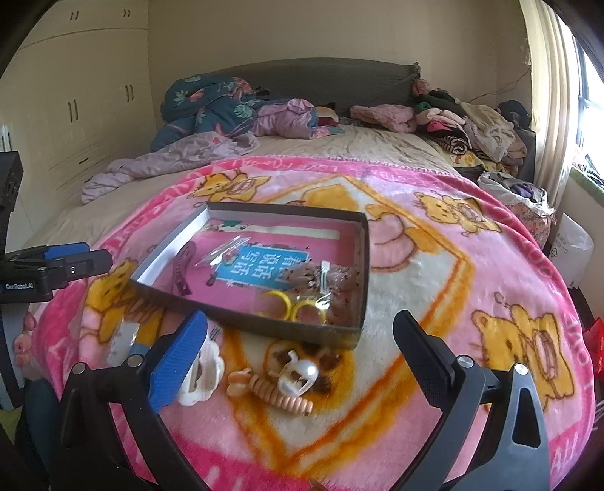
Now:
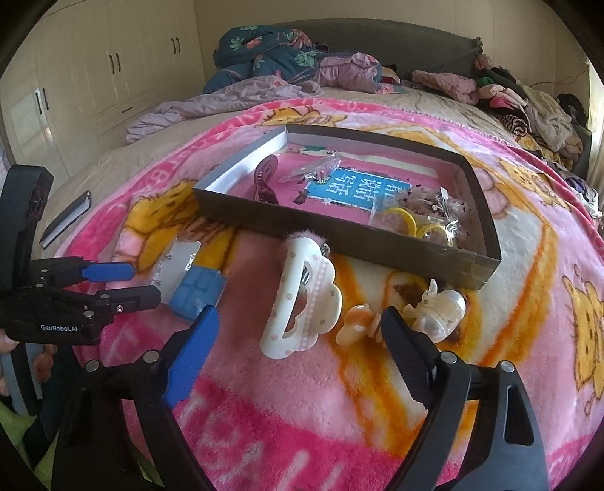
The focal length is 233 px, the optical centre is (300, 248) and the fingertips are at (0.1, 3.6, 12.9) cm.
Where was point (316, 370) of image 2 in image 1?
[217, 413]
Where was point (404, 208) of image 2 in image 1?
[283, 289]
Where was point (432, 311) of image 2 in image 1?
[288, 376]
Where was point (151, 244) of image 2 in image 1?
[106, 321]
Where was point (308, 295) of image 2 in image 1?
[202, 366]
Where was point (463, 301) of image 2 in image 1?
[313, 369]
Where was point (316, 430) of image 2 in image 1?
[221, 453]
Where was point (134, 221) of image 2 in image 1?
[92, 301]
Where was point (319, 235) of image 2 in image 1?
[211, 320]
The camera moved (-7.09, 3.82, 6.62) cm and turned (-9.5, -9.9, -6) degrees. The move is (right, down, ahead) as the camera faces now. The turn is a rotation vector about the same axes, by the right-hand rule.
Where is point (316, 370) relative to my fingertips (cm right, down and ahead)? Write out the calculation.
In image 1: (217, 413)
Lens distortion: too large to triangulate
Estimated depth ≈ 13.6 cm
Right of the camera ≈ 1.0 cm
Down from the camera ≈ 7.9 cm
Offset = (right, down, depth) - fingertips = (1.0, 7.9, 13.6) - (0.1, 3.6, 12.9) = (0.9, 4.3, 0.7) cm
Is that point where the fingertips would close? no
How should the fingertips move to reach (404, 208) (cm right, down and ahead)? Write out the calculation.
In image 1: (283, 289)
Lens distortion: too large to triangulate
Estimated depth ≈ 21.0 cm
Right of the camera ≈ 10.3 cm
Down from the camera ≈ -3.9 cm
Offset = (right, down, depth) - fingertips = (10.3, -3.9, 21.0) - (0.1, 3.6, 12.9) = (10.2, -7.5, 8.1) cm
Is that point where the fingertips would close? no
